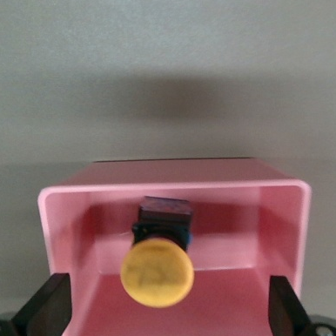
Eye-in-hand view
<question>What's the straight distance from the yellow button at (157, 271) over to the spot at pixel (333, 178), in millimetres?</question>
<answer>161</answer>
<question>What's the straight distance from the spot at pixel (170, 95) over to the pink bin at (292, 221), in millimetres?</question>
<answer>117</answer>
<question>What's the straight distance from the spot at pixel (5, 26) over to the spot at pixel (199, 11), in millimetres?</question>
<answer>125</answer>
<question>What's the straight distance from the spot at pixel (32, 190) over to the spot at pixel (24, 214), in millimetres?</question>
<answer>21</answer>
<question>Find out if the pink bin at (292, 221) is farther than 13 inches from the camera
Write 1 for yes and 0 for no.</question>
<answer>0</answer>
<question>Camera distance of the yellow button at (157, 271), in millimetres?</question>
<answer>177</answer>
